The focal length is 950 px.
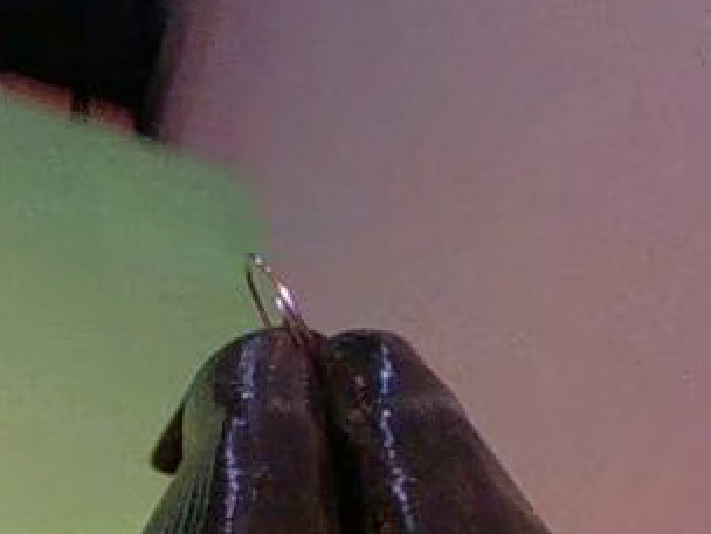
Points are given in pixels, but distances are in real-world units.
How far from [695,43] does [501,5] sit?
0.115 metres

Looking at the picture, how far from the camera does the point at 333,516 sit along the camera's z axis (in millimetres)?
68

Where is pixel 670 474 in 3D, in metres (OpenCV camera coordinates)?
(0.075, 0.050, 0.233)

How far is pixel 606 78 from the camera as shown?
302mm

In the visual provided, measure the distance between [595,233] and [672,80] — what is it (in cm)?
4.6

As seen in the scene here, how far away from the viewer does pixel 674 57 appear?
279mm

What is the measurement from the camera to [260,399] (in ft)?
0.251

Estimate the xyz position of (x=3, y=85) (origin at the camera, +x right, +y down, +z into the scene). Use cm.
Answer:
(-32.9, -16.9, 85.9)

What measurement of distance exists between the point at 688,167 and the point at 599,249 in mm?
34

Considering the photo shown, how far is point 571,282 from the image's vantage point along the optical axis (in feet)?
0.946

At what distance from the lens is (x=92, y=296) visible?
40.1cm

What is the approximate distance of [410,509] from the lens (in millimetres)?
66

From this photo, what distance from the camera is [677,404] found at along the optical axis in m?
0.239

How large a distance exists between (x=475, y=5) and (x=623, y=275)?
16.6cm

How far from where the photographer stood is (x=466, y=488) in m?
0.069

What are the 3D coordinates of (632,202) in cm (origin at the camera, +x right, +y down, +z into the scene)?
(7.6, -1.7, 27.6)
